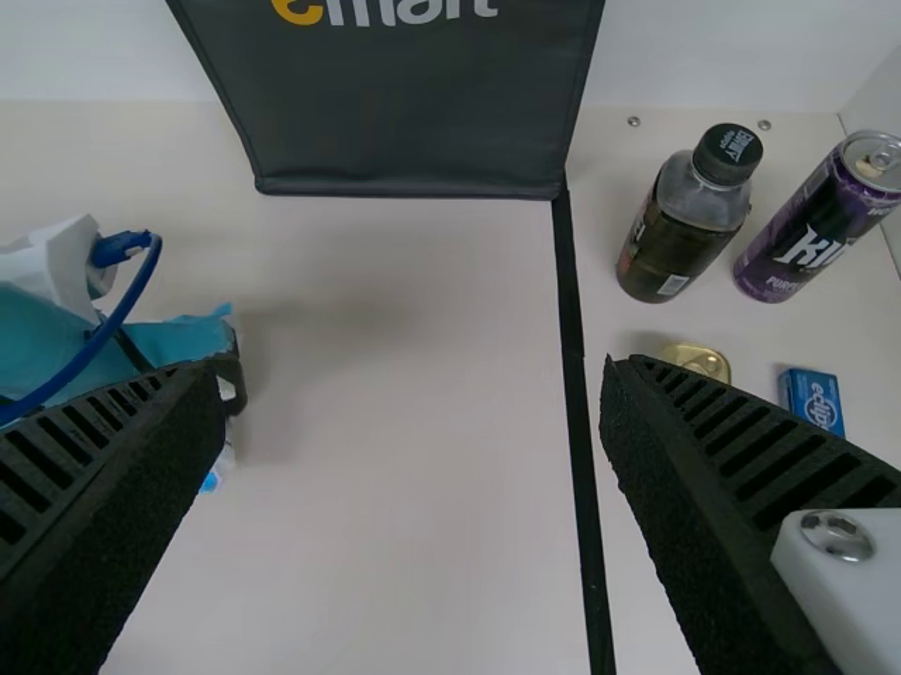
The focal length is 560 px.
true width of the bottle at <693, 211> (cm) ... 6.6
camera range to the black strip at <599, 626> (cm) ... 38.9
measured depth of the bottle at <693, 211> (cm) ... 38.7
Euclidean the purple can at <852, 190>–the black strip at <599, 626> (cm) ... 34.6
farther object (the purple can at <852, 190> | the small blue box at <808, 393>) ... small blue box
